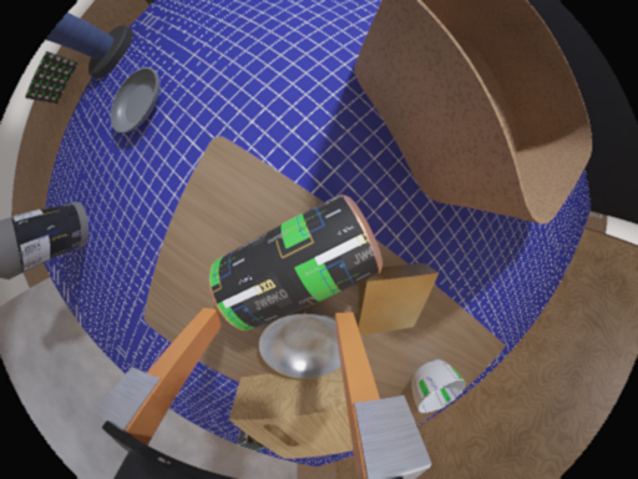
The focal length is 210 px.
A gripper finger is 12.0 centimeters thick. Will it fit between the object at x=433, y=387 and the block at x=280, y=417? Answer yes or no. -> no
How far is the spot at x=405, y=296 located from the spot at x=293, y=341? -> 12.9 centimeters
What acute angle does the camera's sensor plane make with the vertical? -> 76 deg
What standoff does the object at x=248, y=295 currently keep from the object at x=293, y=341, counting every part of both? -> 0.8 centimeters
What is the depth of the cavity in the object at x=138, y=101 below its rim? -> 1.6 centimeters
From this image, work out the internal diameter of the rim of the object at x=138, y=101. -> 7.5 centimeters
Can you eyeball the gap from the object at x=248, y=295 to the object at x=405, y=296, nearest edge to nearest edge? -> 0.9 centimeters
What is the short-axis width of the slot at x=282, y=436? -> 1.8 centimeters
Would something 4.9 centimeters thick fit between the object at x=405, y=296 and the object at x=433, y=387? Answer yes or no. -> yes
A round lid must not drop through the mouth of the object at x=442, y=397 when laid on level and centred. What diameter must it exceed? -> 7.3 centimeters
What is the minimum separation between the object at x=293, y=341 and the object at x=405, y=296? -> 1.9 centimeters
